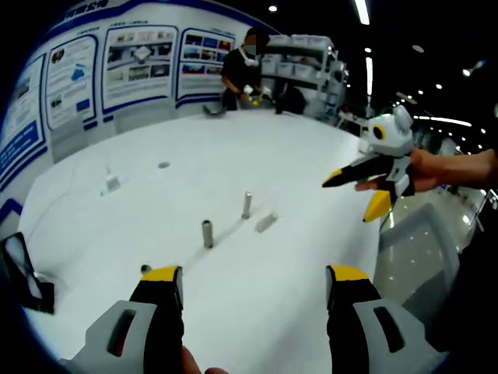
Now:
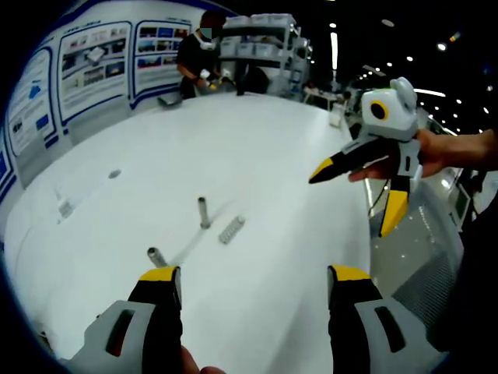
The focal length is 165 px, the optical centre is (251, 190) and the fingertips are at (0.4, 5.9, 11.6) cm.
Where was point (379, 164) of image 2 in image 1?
[380, 178]
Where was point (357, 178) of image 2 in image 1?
[362, 188]
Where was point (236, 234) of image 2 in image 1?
[270, 227]
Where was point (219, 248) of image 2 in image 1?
[255, 237]
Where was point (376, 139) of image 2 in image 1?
[378, 157]
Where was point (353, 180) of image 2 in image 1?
[358, 189]
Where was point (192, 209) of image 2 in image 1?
[235, 202]
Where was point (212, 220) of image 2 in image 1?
[251, 213]
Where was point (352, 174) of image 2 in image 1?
[357, 184]
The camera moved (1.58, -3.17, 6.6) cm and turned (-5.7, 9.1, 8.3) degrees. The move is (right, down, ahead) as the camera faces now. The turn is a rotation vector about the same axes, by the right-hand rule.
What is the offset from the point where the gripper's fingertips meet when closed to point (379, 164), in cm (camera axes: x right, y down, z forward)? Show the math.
In image 1: (380, 178)
Lens distortion: too large to triangulate
Depth by eye ≈ 18.8 cm
Right of the camera ≈ 18.8 cm
Down from the camera ≈ -4.0 cm
Offset = (right, down, depth) - fingertips = (18.8, -4.0, 18.8) - (0.4, 5.9, 11.6) = (18.4, -9.9, 7.2) cm
Would closing now pinch that exact spot? no
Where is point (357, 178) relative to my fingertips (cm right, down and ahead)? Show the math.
In image 1: (362, 188)
Lens distortion: too large to triangulate
Depth by eye ≈ 21.9 cm
Right of the camera ≈ 16.5 cm
Down from the camera ≈ -2.0 cm
Offset = (right, down, depth) - fingertips = (16.5, -2.0, 21.9) - (0.4, 5.9, 11.6) = (16.1, -7.9, 10.3) cm
Would closing now pinch that exact spot? no
